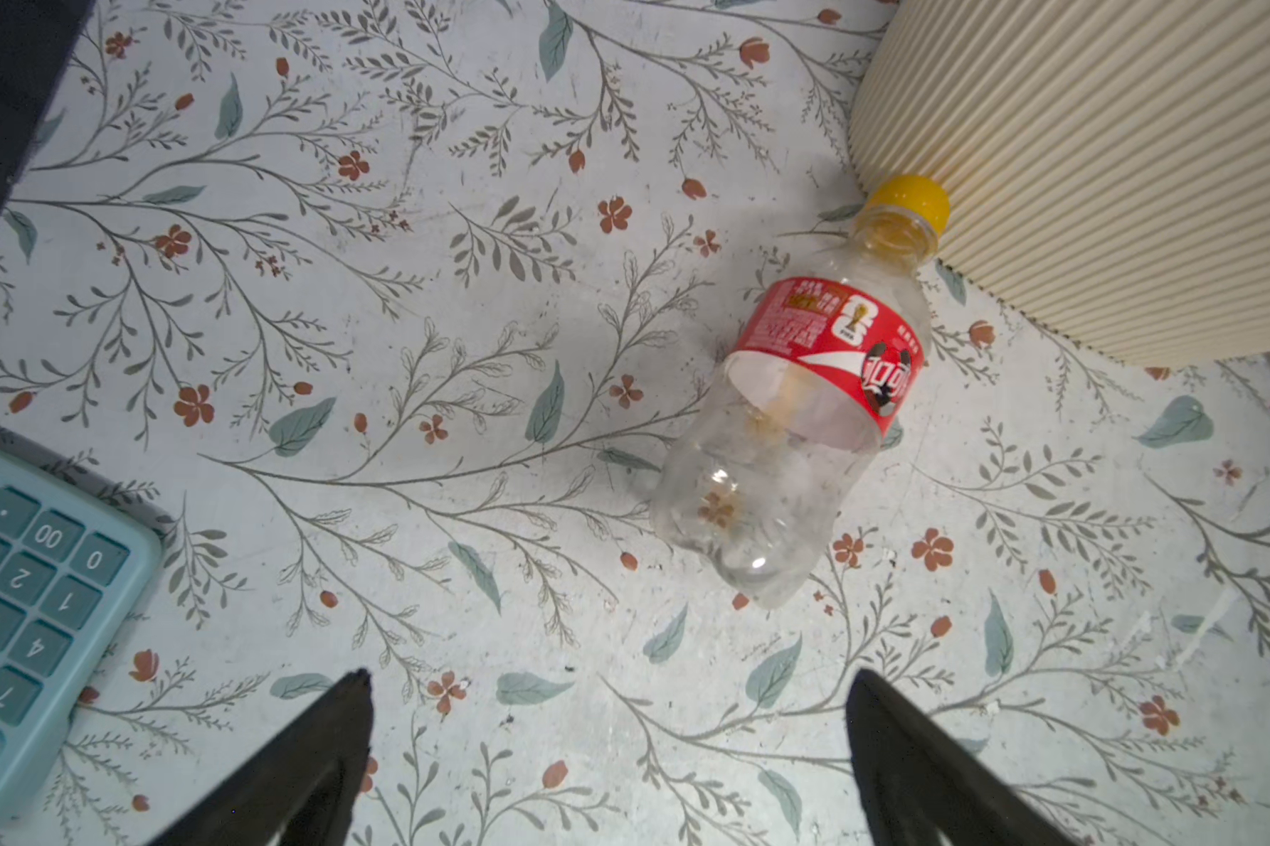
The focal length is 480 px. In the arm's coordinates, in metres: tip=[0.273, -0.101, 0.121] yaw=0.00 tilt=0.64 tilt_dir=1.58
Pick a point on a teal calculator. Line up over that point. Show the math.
Teal calculator: pixel (39, 564)
Where the gripper would land: (604, 603)
Offset right in the image ≈ -0.225 m
Offset up in the image ≈ 0.019 m
Image right, in the arm's axes = (cos(yaw), sin(yaw)) = (cos(0.00), sin(0.00)) = (1.000, 0.000)
Image up, in the arm's axes = (-sin(yaw), cos(yaw)) = (0.000, 1.000)
Move = offset right × image right + offset up × image up = -0.225 × (1.000, 0.000) + 0.019 × (0.000, 1.000) = (-0.225, 0.019) m
New position = tip + move = (0.273, -0.101) + (-0.225, 0.019) = (0.048, -0.082) m
Length of the move = √((-0.225)² + 0.019²) = 0.226 m
Lined up before the move (within 0.02 m)? 0.226 ≥ 0.02, so no
